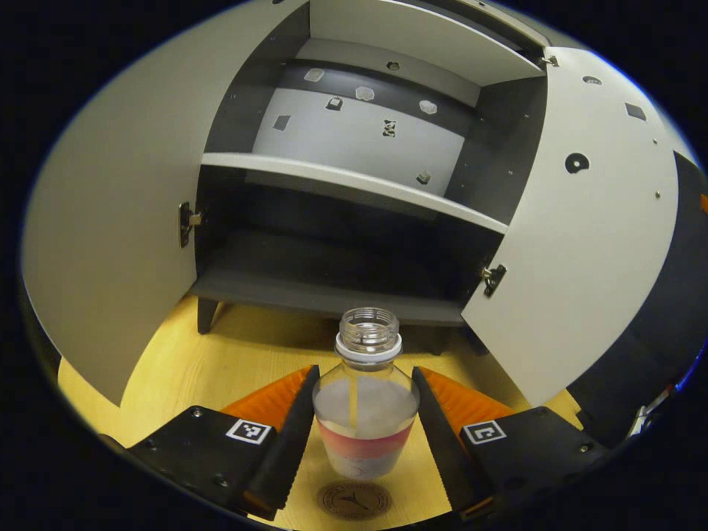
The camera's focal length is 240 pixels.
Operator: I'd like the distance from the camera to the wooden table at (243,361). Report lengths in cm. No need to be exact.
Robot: 32 cm
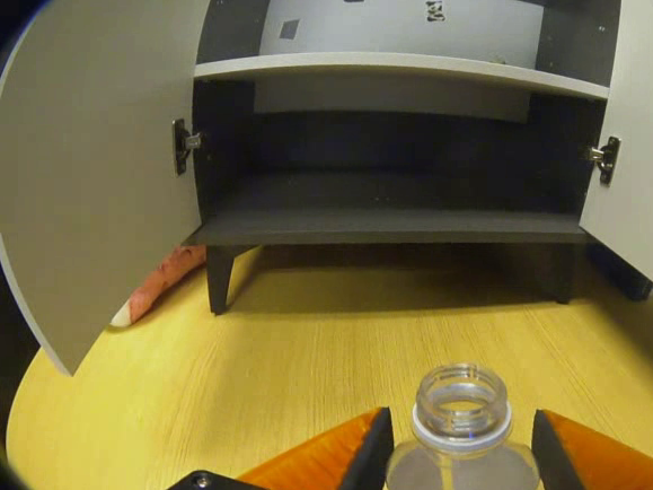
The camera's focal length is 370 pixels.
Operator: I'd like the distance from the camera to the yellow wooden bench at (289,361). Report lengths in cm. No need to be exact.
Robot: 36 cm
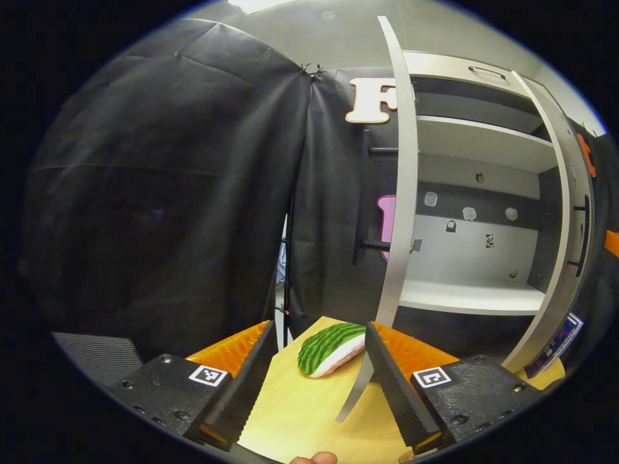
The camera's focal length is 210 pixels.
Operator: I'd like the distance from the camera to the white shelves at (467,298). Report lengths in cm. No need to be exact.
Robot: 36 cm
